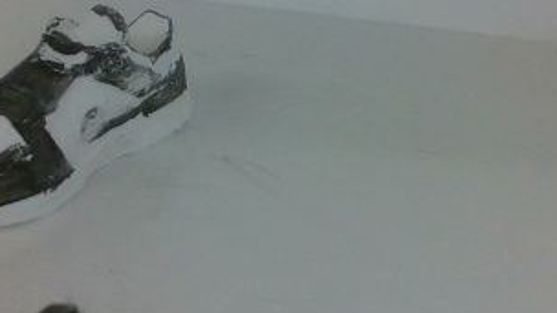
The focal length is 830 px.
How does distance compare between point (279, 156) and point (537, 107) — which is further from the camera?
point (537, 107)

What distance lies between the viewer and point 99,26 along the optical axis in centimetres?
40.8

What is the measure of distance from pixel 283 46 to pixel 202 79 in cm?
8.2

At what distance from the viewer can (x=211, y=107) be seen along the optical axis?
0.505 meters

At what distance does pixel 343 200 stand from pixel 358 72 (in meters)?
0.159

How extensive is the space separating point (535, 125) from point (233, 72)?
20.0 centimetres

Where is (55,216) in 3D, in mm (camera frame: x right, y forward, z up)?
(-106, 399, -29)

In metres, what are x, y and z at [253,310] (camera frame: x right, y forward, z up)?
(-0.011, 0.358, -0.066)

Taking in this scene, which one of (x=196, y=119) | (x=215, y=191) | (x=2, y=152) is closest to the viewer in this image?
(x=2, y=152)

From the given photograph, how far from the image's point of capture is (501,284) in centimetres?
39.0

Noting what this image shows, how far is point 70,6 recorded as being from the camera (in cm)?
60.3

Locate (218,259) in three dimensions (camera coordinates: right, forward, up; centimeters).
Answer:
(-2.7, 38.4, -4.7)

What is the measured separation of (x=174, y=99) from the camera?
18.22 inches

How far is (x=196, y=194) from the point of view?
1.398 ft

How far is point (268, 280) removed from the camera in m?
0.375

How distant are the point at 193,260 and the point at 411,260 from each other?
10.4 cm

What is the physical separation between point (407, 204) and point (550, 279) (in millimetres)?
82

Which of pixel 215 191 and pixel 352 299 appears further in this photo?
pixel 215 191

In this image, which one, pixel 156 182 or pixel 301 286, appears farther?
pixel 156 182

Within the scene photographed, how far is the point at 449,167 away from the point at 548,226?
0.067 metres

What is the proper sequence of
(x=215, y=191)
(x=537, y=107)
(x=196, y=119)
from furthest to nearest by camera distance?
1. (x=537, y=107)
2. (x=196, y=119)
3. (x=215, y=191)

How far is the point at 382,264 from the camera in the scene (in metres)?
0.393

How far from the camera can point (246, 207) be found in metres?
0.421
